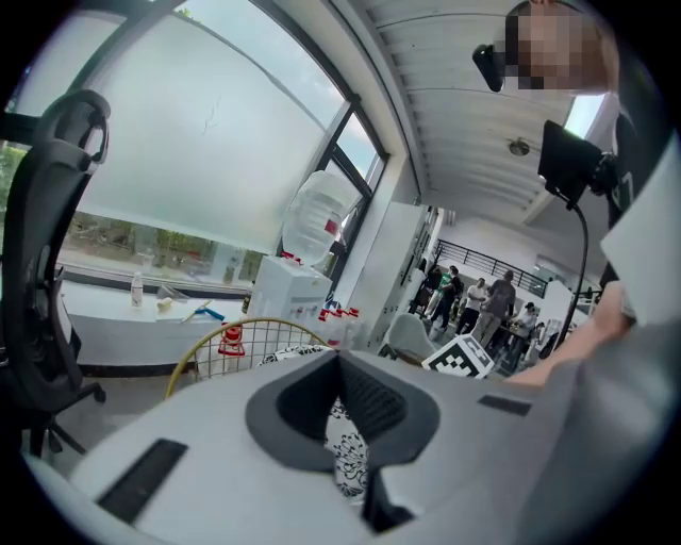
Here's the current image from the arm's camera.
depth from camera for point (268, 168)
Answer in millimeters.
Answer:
968
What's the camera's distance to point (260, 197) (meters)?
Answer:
1.020
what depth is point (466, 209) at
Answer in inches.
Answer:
86.1
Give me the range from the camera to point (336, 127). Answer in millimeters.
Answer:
1112
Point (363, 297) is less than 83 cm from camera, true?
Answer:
No
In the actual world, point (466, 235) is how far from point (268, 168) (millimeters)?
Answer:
7283
